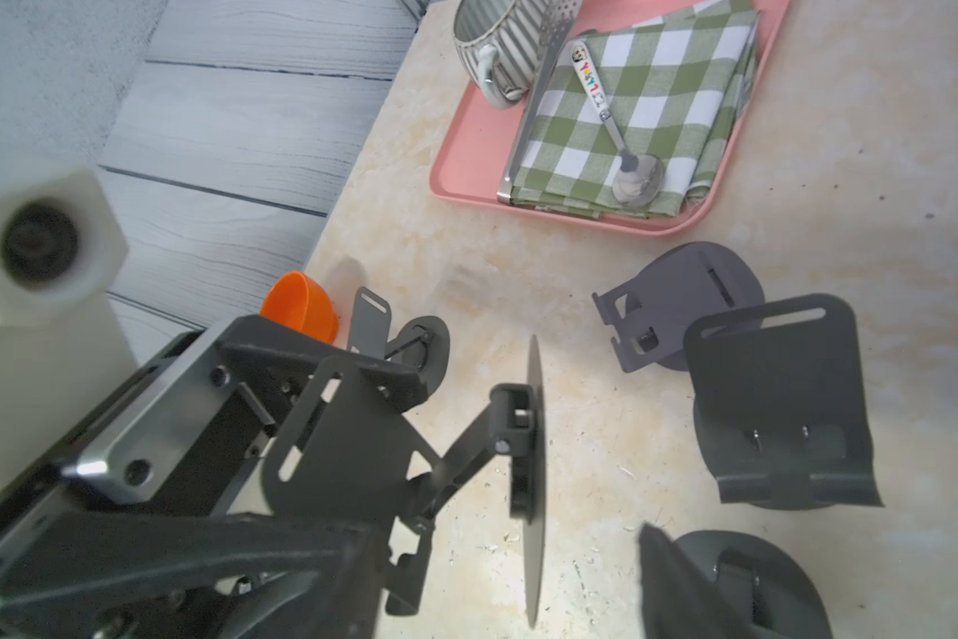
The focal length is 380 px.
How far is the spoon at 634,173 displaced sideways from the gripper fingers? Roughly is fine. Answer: 9 centimeters to the right.
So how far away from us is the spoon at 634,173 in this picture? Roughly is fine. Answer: About 29 centimeters.
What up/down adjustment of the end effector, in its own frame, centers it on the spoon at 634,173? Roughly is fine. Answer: 5 centimeters up.
